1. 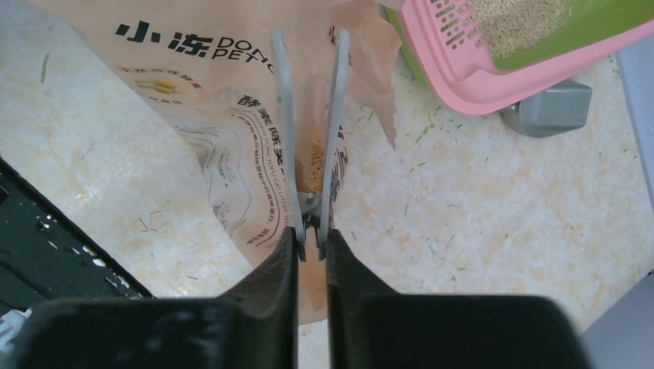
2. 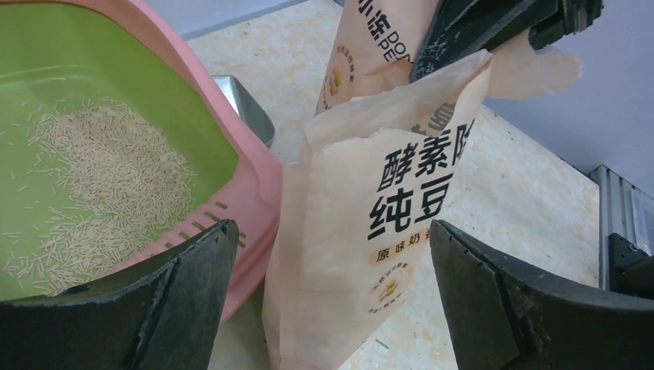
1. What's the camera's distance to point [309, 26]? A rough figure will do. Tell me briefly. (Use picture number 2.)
Close to 639 mm.
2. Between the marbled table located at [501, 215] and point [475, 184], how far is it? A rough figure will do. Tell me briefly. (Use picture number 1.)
Estimated: 77 mm.
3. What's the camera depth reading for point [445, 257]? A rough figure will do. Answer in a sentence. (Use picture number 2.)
It's roughly 130 mm from the lens.
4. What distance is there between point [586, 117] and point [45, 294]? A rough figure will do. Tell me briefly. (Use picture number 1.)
About 699 mm, straight-line.
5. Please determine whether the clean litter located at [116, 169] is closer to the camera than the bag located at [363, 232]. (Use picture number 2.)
Nope
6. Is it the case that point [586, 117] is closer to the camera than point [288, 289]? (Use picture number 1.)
Nope
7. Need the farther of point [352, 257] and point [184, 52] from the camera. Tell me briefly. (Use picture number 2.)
Probably point [184, 52].
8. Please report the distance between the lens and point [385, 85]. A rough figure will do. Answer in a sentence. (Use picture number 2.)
The camera is 212 mm from point [385, 85].
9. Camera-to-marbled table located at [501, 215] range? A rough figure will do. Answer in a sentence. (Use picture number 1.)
I'd say 500 mm.
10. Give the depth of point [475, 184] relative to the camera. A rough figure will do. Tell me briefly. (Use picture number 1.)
About 471 mm from the camera.
